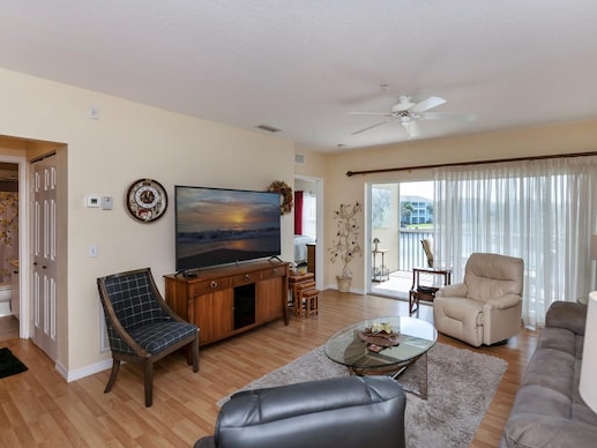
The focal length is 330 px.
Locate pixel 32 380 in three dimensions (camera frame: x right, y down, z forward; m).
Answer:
(-2.32, 1.38, 3.10)

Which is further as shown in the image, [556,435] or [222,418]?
[556,435]

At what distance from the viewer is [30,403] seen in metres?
2.75

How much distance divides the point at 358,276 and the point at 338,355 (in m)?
3.59

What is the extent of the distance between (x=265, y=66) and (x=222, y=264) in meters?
2.35

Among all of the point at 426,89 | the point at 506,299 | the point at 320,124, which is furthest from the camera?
the point at 320,124

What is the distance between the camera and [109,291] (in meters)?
3.05

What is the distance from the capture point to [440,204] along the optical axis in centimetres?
485

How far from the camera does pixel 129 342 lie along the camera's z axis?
107 inches

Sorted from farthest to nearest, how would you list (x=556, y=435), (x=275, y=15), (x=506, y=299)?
(x=506, y=299), (x=275, y=15), (x=556, y=435)

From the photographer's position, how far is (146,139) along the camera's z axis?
11.7ft

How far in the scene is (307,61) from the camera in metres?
2.41

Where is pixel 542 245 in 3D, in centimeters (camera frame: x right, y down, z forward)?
(316, 28, 400)

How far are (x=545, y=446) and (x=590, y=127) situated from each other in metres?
4.09

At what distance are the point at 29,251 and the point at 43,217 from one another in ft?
2.15

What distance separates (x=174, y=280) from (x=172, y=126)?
1683mm

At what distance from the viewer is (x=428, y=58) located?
7.46ft

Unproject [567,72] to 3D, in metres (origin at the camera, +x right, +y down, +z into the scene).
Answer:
(2.12, -1.19, 2.41)

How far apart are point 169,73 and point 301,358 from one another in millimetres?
2854

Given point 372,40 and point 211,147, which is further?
point 211,147

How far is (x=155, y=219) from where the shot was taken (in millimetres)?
3620

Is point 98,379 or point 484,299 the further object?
point 484,299

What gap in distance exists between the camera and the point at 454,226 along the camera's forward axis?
15.5ft
